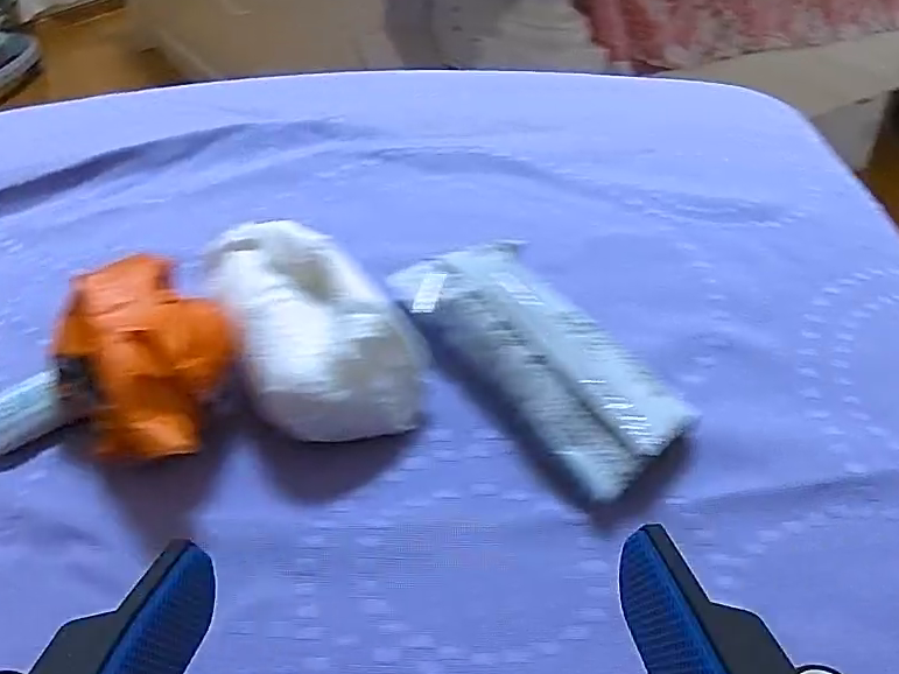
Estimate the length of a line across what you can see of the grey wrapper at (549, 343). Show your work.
Real size: about 3.1 cm
Opposite edges: (497, 396), (581, 312)
Apparent size = sqrt((581 - 497)^2 + (396 - 312)^2) = 119 px
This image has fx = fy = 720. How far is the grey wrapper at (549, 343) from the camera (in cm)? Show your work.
Distance = focal length * real size / apparent size = 720 * 3.1 / 119 = 18.8 cm
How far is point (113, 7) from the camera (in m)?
2.399
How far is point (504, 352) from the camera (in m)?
0.182
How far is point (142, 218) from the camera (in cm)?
26.5
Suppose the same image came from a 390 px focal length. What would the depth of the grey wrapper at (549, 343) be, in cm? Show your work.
Distance = focal length * real size / apparent size = 390 * 3.1 / 119 = 10.2 cm
